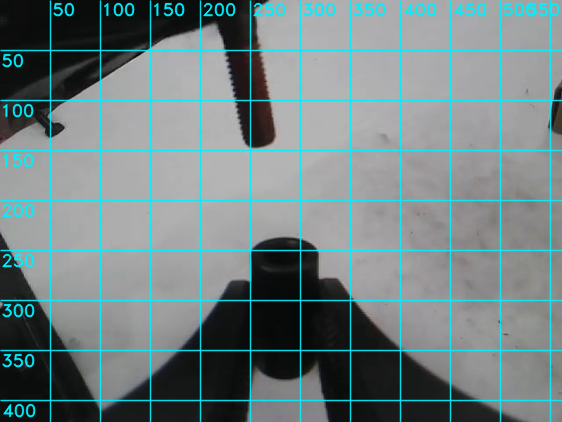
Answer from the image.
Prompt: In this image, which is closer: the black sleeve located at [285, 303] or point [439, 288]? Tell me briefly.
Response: Should be the black sleeve located at [285, 303].

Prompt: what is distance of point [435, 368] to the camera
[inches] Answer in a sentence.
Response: The depth is 10.1 in.

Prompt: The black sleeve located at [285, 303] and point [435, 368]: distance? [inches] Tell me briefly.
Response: About 7.5 in apart.

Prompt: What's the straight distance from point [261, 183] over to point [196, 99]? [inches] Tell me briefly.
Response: roughly 7.0 in

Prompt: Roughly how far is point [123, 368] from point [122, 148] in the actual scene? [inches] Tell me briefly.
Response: Best guess: 10.3 in.

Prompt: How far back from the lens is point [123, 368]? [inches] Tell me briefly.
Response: 12.2 in, roughly.

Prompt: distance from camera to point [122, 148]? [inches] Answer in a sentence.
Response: The camera is 19.3 in from point [122, 148].

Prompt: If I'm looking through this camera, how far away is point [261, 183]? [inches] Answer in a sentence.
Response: I'd estimate 15.6 in.

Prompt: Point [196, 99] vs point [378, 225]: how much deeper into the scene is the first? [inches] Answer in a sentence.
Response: Point [196, 99] is farther by 7.2 in.

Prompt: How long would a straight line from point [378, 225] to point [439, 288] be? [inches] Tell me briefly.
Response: Estimated: 2.6 in.

